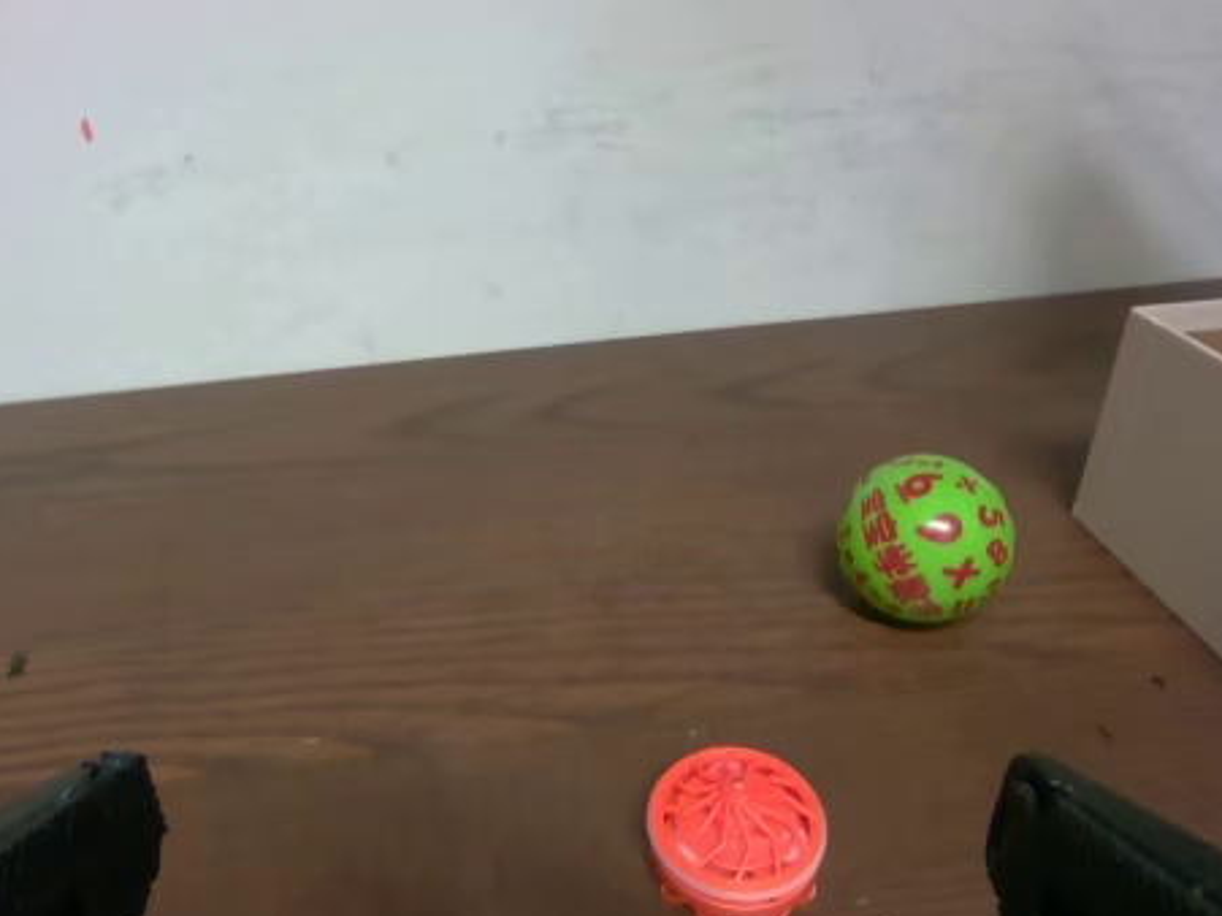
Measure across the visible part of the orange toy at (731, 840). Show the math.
Real size ≈ 5.0 cm
Opposite edges: (651, 840), (825, 840)
Size in the image = 825 - 651 = 174 px
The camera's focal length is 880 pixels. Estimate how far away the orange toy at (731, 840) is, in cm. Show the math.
Depth = focal length × real size / size in the image = 880 × 5.0 / 174 = 25.3 cm
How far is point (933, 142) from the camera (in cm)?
55.7
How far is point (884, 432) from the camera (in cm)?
49.0
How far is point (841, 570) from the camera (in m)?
0.39
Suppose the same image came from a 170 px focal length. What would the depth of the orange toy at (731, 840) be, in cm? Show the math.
Depth = focal length × real size / size in the image = 170 × 5.0 / 174 = 4.9 cm
